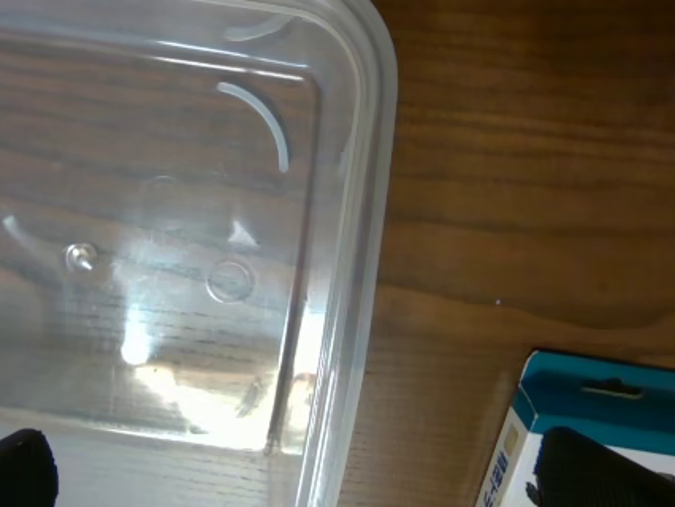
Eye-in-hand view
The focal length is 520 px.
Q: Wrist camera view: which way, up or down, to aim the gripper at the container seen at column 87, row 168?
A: up
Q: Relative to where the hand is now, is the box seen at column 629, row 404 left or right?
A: right
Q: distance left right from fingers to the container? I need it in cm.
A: 7.6 cm left
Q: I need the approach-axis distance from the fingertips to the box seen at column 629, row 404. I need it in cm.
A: approximately 9.5 cm
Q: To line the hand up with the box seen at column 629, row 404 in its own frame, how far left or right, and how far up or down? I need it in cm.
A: 13.8 cm right; 5.8 cm down
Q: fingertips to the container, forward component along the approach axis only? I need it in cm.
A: approximately 12.3 cm
